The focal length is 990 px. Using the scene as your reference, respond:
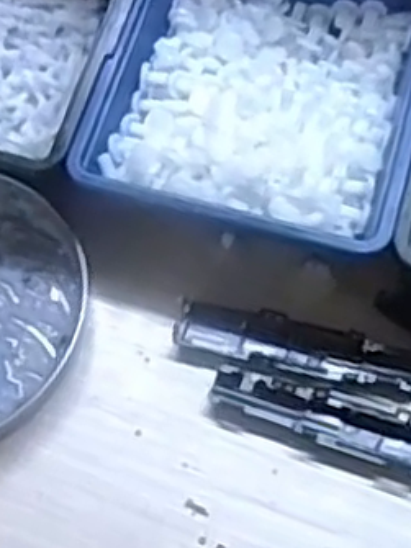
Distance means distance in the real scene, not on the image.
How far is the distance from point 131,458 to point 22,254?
0.115 meters

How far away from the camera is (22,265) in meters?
0.470

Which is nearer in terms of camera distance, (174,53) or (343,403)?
(343,403)

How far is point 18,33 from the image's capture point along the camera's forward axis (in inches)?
19.96

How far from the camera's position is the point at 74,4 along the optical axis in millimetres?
522

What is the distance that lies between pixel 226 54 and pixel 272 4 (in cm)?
3.8

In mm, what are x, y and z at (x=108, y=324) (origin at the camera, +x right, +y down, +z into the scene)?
(-44, 23, 450)

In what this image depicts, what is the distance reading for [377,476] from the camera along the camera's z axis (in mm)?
419

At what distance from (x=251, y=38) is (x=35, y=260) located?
0.506 ft

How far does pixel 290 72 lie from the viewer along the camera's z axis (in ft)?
1.583

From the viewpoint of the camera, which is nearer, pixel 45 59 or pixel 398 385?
pixel 398 385

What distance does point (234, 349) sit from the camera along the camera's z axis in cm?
44.3

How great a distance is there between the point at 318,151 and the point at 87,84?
4.33 inches

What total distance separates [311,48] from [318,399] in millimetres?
176

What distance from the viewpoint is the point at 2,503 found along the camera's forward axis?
41.1 centimetres

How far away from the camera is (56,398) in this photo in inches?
17.09

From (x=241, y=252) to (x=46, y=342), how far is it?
0.324ft

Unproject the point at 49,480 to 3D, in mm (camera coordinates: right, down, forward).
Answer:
(-64, 84, 415)

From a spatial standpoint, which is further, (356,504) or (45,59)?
(45,59)

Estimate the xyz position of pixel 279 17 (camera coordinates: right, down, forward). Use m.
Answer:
(0.038, -0.130, 0.492)

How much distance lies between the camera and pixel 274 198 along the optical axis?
428mm
